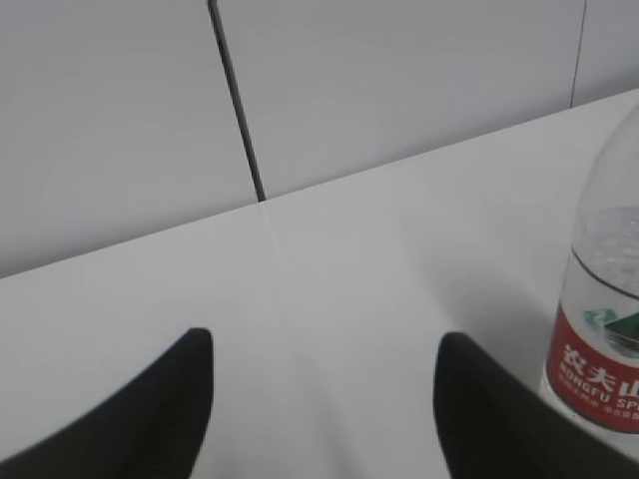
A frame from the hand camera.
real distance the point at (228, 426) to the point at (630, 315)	22.8 centimetres.
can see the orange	N.
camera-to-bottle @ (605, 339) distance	21.0 centimetres.
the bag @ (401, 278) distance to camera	No bag in this image.
